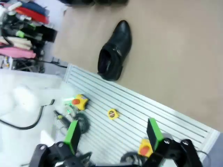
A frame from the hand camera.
Side to side, the width of the shoe at pixel (x=114, y=52) is about 0.10 metres.
Depth comparison of the shoe at pixel (x=114, y=52) and the tape measure at pixel (x=112, y=113): the farther is the tape measure.
